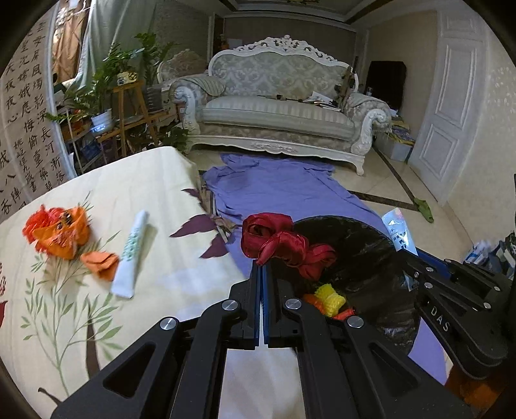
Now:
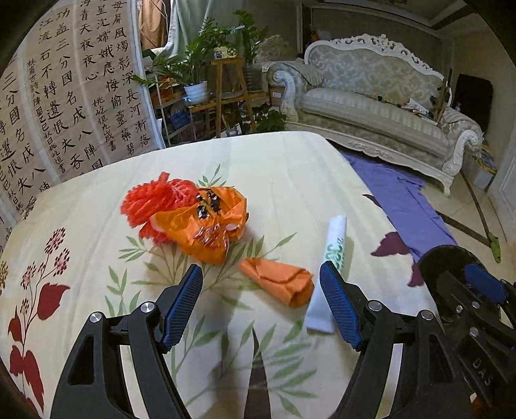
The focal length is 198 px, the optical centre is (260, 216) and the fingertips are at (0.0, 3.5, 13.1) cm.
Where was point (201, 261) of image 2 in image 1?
[68, 261]
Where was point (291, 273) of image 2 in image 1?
[105, 257]
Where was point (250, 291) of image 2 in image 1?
[89, 274]
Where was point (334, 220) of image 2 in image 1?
[138, 216]
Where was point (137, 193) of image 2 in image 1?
[30, 221]
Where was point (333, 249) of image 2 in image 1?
[131, 236]
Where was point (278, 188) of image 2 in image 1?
[119, 202]
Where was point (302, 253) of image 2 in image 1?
[120, 244]
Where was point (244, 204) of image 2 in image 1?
[83, 216]
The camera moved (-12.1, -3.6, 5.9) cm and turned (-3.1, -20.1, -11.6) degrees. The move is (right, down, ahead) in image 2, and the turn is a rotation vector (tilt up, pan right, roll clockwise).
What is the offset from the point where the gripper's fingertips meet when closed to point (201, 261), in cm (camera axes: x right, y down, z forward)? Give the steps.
Same point in image 1: (68, 261)
Lens distortion: large, but it mostly cancels out here
Without the rotation = (68, 261) rotated by (3.1, 20.1, 11.6) degrees = (169, 217)
Shift in y = 217 - 261 = -44 px
Pixels from centre = 217 - 216 = 1 px
Depth = (focal length * move down - pixels from centre * move ahead) / shift = (198 * (-3.6) - 1 * 5.9) / (-44) = (-712.8 - 5.9) / (-44) = -718.7 / (-44) = 16.3 cm
Right of the camera ~ -5.1 cm
Down from the camera ~ 3.9 cm
Offset = (right, down, depth) - fingertips = (-5.1, 3.9, 16.3) - (0.0, 3.5, 13.1) = (-5.1, 0.4, 3.2) cm
Between the fingers? no
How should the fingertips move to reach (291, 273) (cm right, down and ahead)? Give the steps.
Same point in image 1: (105, 257)
Lens distortion: too large to triangulate
Estimated depth ~ 13.6 cm
Right of the camera = (x - centre x) * depth / focal length = (291 - 260) * 13.6 / 198 = 2.1 cm
Down from the camera = (y - centre y) * depth / focal length = (273 - 216) * 13.6 / 198 = 3.9 cm
Offset = (right, down, depth) - fingertips = (2.1, 3.9, 13.6) - (0.0, 3.5, 13.1) = (2.1, 0.4, 0.5) cm
Between the fingers? maybe
